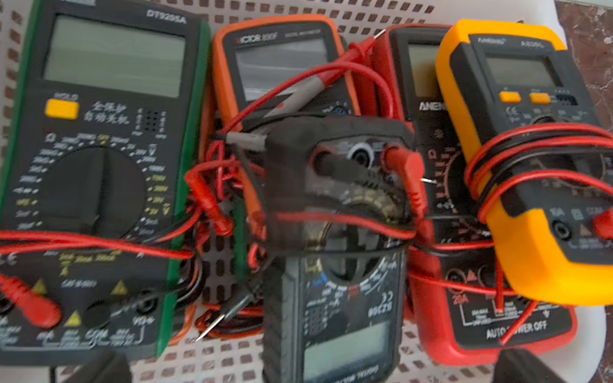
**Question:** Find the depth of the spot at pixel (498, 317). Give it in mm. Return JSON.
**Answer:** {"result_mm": 198}

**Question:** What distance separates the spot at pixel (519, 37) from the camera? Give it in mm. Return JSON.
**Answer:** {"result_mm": 207}

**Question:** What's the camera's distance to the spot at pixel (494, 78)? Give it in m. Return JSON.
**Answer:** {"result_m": 0.190}

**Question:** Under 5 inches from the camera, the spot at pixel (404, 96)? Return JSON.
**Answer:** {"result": false}

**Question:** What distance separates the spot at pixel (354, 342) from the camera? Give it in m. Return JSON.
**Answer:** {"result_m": 0.175}

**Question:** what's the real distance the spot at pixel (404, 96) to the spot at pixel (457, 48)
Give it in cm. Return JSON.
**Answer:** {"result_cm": 3.7}

